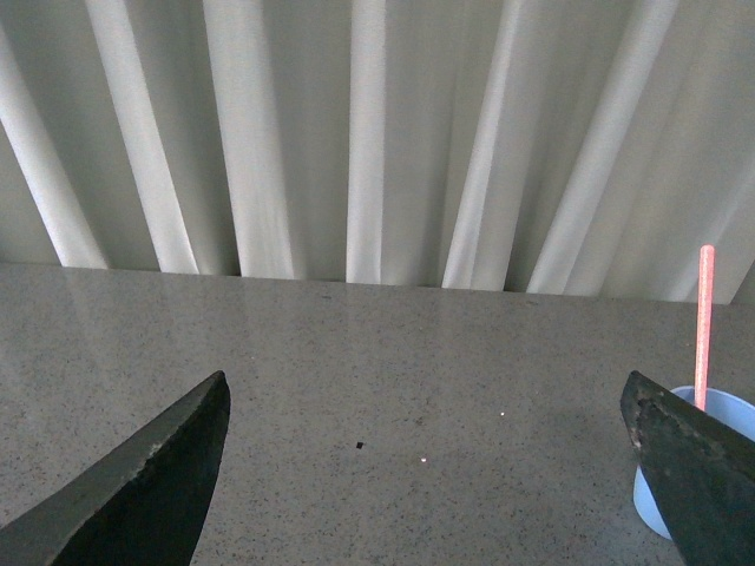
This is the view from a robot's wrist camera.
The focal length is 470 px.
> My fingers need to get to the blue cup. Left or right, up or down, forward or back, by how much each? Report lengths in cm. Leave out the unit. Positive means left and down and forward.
(-25, 18, 18)
